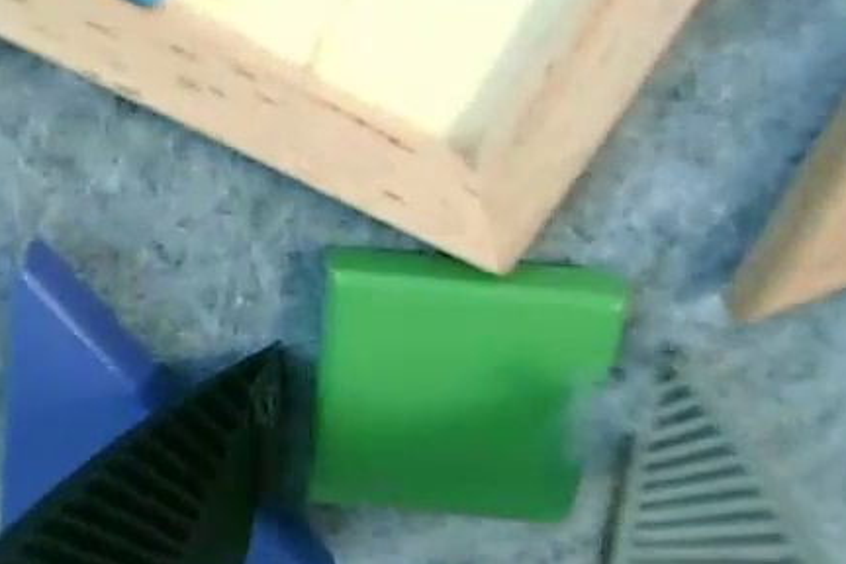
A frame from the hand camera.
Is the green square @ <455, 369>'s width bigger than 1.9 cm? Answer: Yes.
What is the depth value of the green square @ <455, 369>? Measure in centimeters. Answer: 10.7 cm.
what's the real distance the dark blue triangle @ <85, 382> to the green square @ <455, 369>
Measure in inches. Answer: 1.8 in.
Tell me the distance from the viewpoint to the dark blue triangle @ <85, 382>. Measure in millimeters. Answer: 112 mm.
